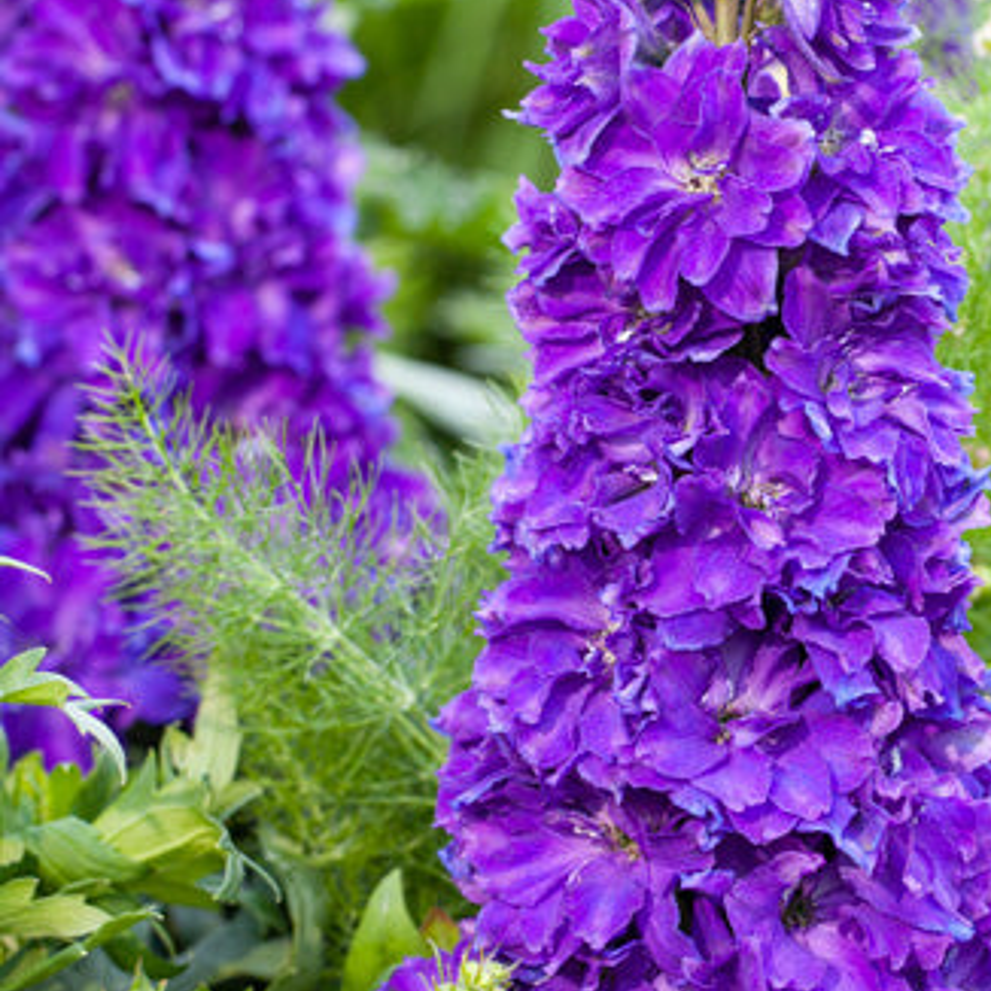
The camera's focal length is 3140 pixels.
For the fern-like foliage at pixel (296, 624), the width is 76 millimeters.
